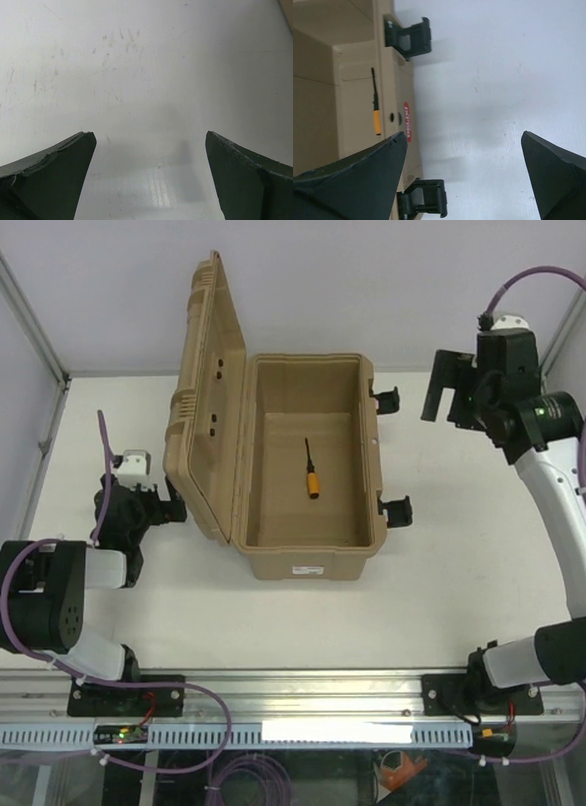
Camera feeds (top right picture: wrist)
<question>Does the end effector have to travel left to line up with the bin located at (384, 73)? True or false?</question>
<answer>true</answer>
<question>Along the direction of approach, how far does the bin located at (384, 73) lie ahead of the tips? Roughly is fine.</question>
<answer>14 cm in the pointing direction.</answer>
